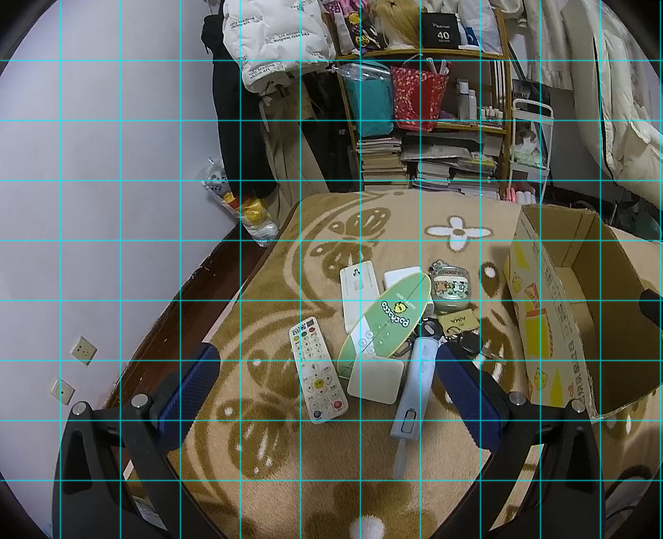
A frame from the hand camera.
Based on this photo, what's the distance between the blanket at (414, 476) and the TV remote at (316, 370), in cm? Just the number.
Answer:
16.0
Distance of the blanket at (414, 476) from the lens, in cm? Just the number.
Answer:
17.3
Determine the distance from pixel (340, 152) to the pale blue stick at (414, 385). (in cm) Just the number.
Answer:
110.7
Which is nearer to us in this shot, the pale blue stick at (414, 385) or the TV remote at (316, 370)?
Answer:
pale blue stick
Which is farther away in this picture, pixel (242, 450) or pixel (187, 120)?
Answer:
pixel (187, 120)
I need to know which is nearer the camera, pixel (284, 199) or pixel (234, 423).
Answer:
pixel (234, 423)
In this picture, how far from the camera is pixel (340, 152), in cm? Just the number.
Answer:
110.8
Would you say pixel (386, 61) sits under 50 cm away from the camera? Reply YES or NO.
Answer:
NO
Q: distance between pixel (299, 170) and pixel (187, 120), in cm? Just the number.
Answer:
57.8
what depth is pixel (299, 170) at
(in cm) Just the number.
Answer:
107.2
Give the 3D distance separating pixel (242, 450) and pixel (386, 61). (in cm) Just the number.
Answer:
121.0
